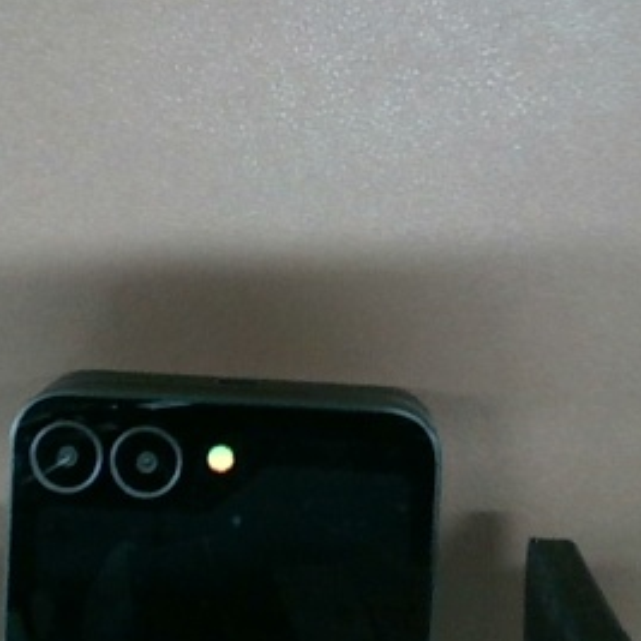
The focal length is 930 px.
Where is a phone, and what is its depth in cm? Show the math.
Pixel: (222, 538)
Endpoints: (7, 570), (432, 585)
Span in the image = √((432 − 7)² + (585 − 570)²) = 425 px
Physical span ≈ 6.9 cm
Depth = focal length × physical span / span in the image = 930 × 6.9 / 425 = 15.1 cm
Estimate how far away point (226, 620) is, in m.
0.15
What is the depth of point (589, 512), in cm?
16.6
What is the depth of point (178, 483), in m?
0.15
